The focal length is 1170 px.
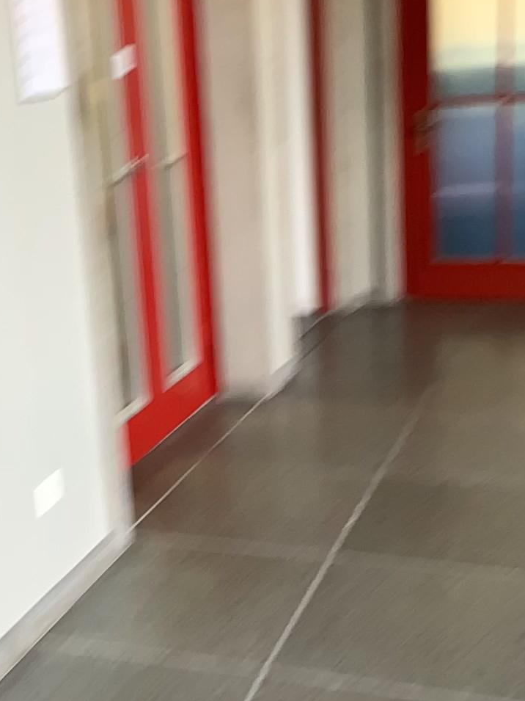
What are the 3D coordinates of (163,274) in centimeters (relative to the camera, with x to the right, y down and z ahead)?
(-40, -30, 470)

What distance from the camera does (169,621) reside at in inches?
127

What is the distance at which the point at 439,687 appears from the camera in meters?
2.84

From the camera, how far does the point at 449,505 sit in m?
3.92

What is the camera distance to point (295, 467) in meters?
4.34

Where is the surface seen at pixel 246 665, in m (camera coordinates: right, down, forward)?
(-0.04, 0.80, 2.98)

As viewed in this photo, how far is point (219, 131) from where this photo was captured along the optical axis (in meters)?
4.96

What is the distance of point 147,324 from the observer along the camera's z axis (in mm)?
4533

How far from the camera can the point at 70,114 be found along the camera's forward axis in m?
3.37

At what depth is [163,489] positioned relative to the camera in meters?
4.17

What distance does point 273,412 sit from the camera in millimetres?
4962
